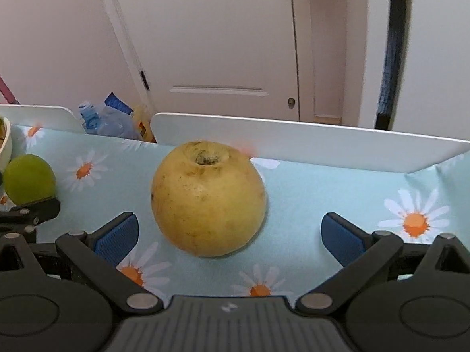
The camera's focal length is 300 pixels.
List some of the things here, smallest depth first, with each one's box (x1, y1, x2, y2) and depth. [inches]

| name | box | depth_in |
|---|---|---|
| yellow apple | [151, 141, 266, 257] | 6.1 |
| clear plastic bag | [79, 102, 141, 140] | 38.4 |

